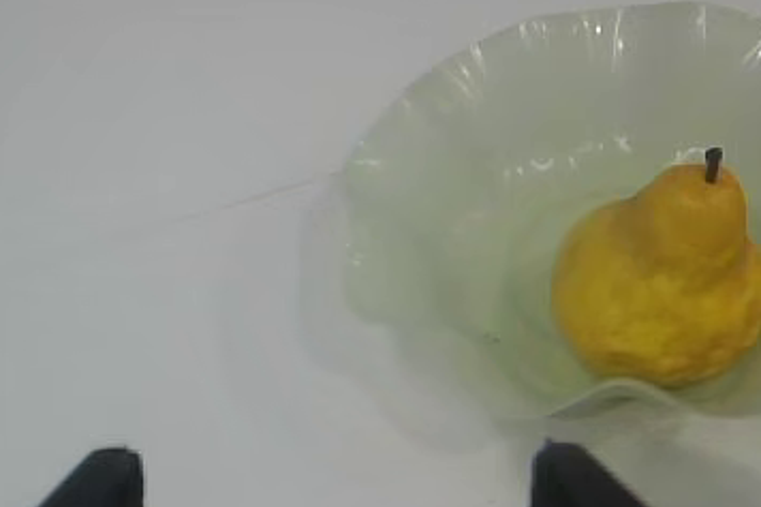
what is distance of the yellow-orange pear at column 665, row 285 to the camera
Estimated at 35.0cm.
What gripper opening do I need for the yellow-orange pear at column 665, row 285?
Roughly 7.2cm.
